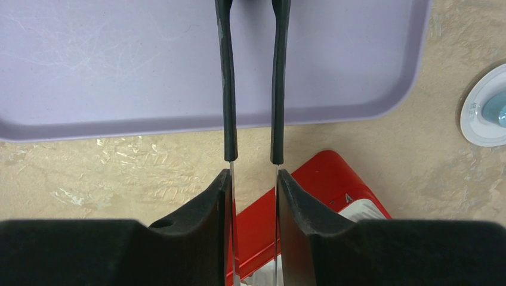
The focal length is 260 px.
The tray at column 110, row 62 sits 12.0 centimetres from the gripper's fingertips.
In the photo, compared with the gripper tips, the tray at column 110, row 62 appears higher.
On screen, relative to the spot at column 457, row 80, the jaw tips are lower.
